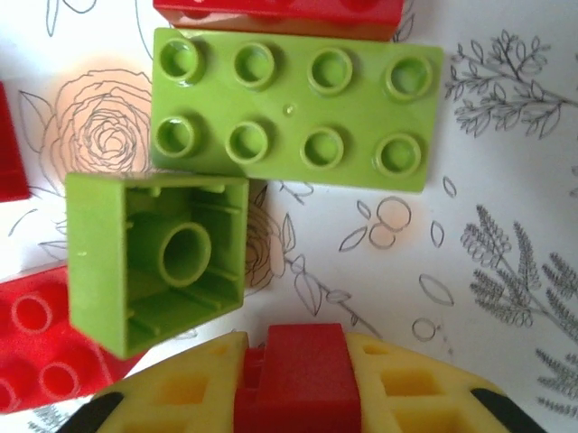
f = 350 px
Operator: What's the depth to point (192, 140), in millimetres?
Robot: 75 mm
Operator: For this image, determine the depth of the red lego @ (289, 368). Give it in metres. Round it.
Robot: 0.07 m
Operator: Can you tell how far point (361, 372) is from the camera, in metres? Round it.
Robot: 0.07 m
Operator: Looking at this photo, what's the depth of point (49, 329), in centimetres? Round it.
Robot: 8 cm
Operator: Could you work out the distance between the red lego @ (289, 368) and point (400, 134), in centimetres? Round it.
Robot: 5 cm
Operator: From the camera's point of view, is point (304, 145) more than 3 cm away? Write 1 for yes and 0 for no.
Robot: 1
